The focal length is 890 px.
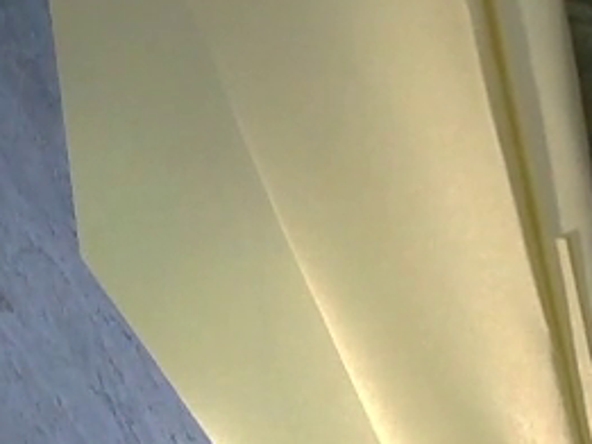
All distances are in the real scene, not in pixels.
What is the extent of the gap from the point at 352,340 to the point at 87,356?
0.085 meters

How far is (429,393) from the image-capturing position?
0.086 metres

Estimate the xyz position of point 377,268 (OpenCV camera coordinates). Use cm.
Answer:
(0.8, 0.5, 8.9)

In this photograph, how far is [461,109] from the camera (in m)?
0.075

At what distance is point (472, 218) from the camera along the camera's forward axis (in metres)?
0.077

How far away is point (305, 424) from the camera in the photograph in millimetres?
108

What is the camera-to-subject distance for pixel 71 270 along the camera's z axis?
165 millimetres

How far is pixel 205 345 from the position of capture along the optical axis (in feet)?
0.411

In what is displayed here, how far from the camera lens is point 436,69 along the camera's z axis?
0.077m

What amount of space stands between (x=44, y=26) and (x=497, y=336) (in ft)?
0.340

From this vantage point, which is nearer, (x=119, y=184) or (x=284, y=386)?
(x=284, y=386)

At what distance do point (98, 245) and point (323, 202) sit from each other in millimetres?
63

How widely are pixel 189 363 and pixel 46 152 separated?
0.053 metres

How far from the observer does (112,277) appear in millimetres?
147

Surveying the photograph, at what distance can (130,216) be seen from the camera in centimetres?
13.6

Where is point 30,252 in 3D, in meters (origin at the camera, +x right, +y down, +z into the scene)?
(-0.050, 0.006, 0.181)

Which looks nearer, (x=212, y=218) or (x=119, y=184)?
(x=212, y=218)

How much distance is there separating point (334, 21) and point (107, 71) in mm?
55

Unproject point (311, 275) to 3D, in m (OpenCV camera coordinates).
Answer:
(0.002, 0.006, 0.100)

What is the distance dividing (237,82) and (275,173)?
1.1 centimetres
